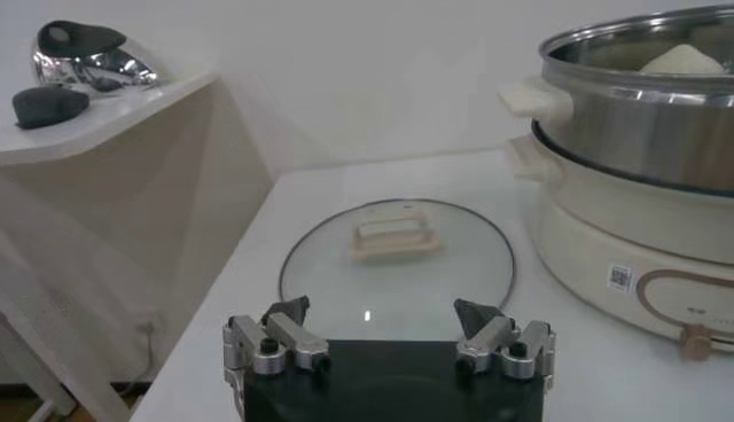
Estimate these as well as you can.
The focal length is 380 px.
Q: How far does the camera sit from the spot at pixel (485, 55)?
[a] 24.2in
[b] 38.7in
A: a
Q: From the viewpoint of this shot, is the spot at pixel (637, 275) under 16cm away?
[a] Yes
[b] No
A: b
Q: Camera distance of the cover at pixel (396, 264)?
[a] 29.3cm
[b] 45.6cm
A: b
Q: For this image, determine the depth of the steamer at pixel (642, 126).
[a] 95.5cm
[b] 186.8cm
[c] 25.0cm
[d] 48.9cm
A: c
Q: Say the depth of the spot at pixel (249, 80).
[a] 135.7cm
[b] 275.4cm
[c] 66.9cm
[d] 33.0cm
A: c
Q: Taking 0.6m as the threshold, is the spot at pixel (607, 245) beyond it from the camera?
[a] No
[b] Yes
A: a
